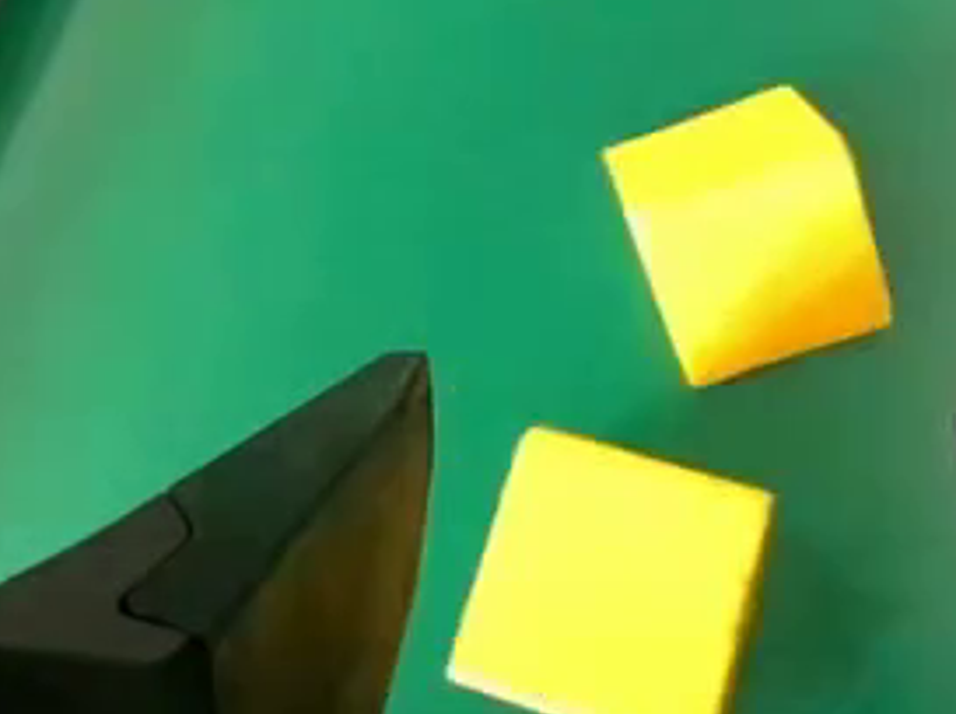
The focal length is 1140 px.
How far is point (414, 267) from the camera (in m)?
0.17
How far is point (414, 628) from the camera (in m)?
0.15
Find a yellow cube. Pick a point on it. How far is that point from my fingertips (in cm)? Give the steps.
Where the fingertips would meet: pixel (708, 412), depth ~ 11.0 cm
Yellow cube: pixel (607, 617), depth ~ 11.9 cm
Ahead = object depth - fingertip depth = 11.9 - 11.0 = 0.9 cm
Right of the fingertips ~ -1.0 cm
Down from the fingertips ~ 2.4 cm
Distance = sqrt(ahead**2 + right**2 + down**2) = sqrt(0.9**2 + (-1.0)**2 + 2.4**2) = 2.8 cm
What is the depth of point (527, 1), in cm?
18.2
